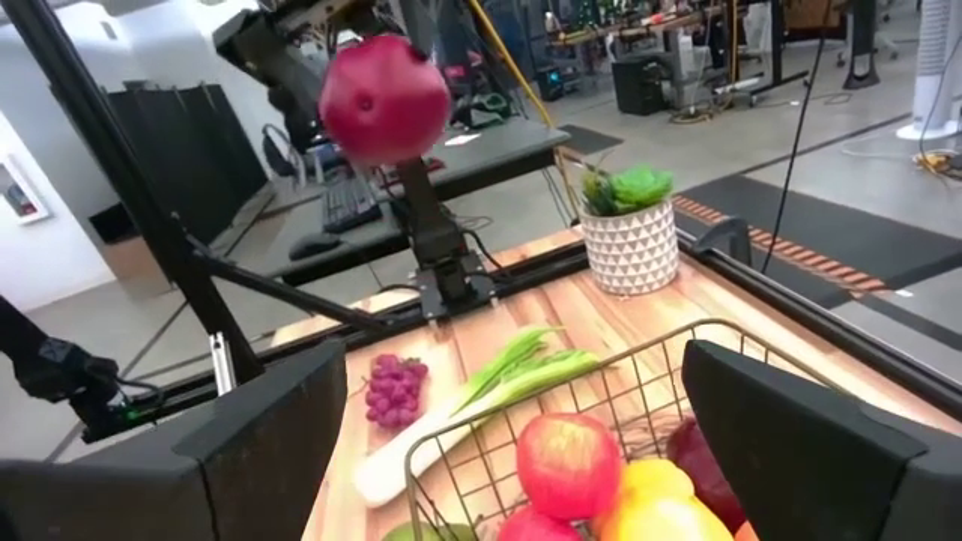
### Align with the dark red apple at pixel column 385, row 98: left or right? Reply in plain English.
To line up with the dark red apple at pixel column 385, row 98, the gripper must shift left.

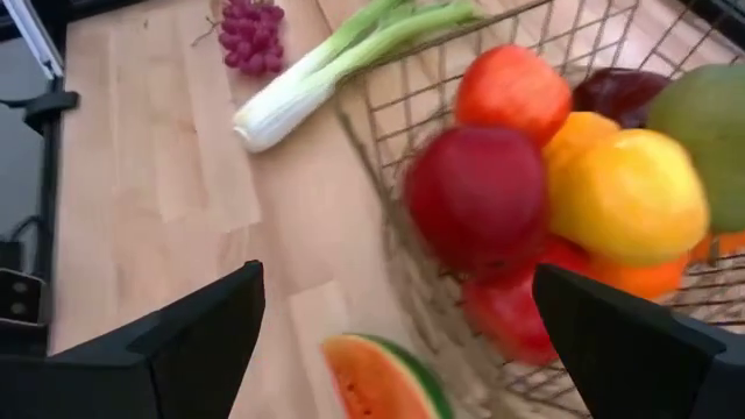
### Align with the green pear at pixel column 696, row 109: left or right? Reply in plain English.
To line up with the green pear at pixel column 696, row 109, the gripper must shift right.

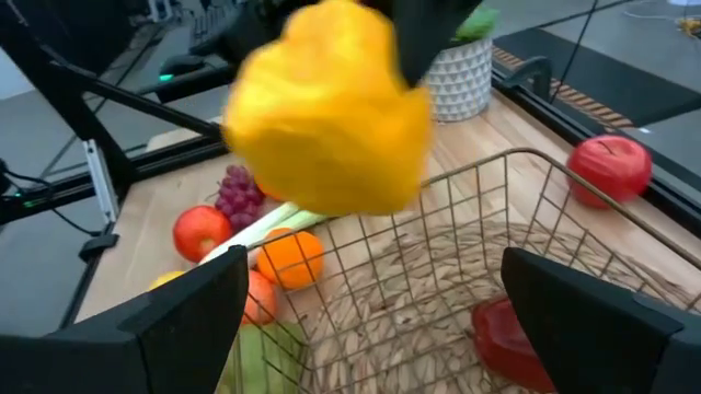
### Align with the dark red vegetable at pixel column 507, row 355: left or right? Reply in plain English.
To line up with the dark red vegetable at pixel column 507, row 355, the gripper must shift right.

